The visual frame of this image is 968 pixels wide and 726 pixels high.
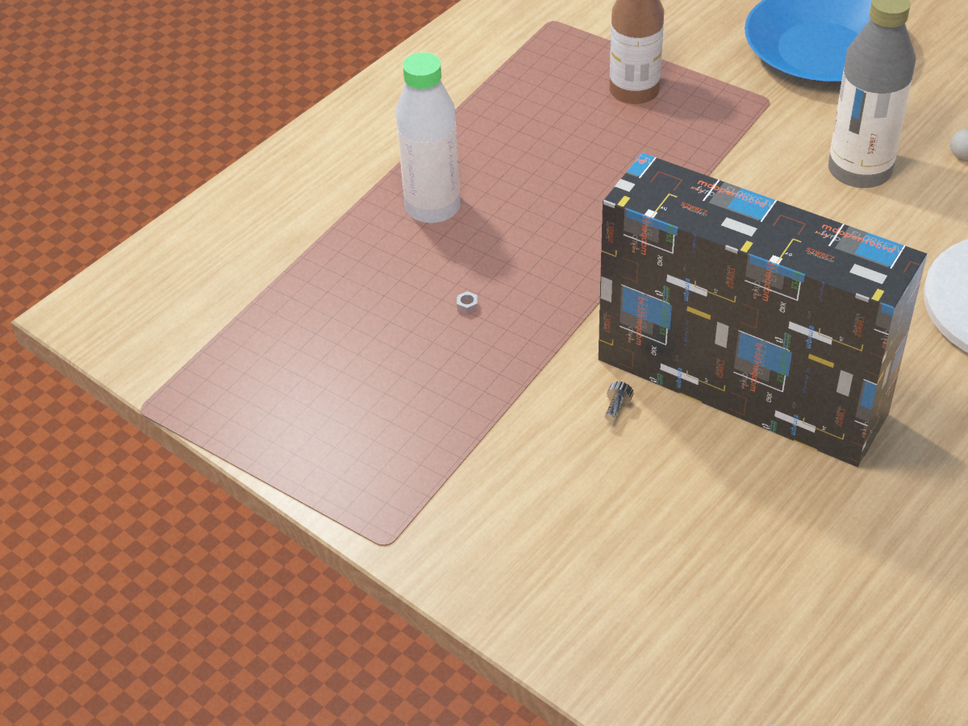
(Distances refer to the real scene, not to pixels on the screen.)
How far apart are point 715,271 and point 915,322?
23.7cm

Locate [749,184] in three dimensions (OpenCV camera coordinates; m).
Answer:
(0.228, -0.154, 1.349)

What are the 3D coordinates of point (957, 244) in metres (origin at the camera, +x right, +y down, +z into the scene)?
(0.382, -0.095, 1.264)

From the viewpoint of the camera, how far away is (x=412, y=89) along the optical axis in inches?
48.82

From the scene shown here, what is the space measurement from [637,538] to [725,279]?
19.1cm

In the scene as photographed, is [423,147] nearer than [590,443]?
No

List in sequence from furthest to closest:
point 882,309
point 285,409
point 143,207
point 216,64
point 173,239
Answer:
point 216,64
point 143,207
point 173,239
point 285,409
point 882,309

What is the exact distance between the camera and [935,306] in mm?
1222

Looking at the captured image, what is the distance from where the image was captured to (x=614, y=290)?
3.778 feet

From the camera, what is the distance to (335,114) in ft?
4.698

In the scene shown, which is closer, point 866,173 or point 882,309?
point 882,309

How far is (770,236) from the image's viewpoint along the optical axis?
41.86 inches

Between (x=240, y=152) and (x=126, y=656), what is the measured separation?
3.491 ft

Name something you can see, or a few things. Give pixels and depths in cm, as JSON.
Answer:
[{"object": "bolt", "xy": [618, 398], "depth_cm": 117.3}, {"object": "nut", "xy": [467, 298], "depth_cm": 126.0}]

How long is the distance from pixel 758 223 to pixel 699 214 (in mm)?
41

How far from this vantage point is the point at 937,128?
139.0cm

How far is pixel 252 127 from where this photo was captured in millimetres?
2918

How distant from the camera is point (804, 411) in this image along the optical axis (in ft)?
3.699
